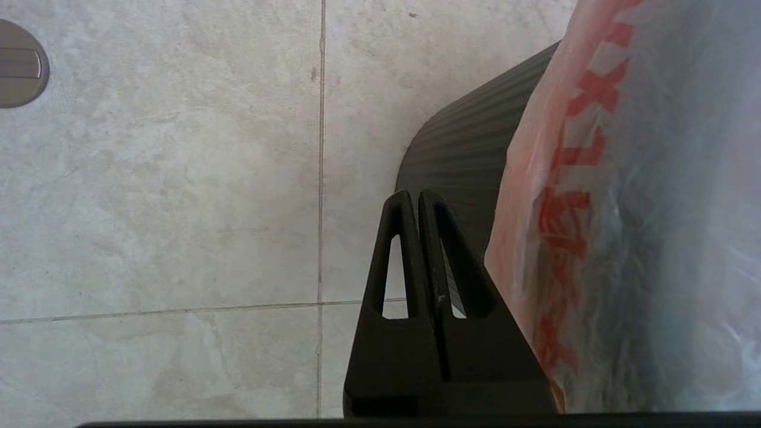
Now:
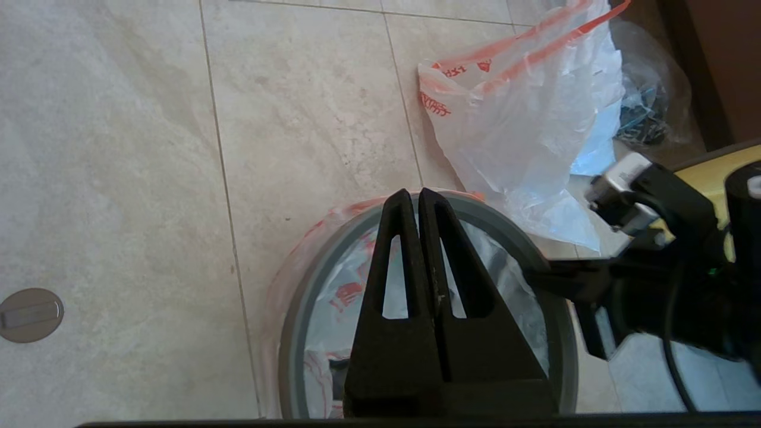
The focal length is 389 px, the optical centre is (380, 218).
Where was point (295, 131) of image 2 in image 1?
out of view
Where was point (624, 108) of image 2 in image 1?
out of view
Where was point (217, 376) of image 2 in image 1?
[268, 230]
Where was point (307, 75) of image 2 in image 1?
out of view
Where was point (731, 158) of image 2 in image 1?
out of view
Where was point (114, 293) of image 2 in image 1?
[129, 65]
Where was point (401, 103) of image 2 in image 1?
out of view
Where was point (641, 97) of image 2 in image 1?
out of view
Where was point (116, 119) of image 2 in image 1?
out of view
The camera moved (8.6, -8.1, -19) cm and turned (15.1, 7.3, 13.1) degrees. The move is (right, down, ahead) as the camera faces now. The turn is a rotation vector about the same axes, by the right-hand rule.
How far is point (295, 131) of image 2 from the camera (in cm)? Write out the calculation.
In image 1: out of view, so can't triangulate
Depth ~ 60.5 cm
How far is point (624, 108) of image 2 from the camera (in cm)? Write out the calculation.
In image 1: out of view, so can't triangulate
Depth ~ 78.7 cm
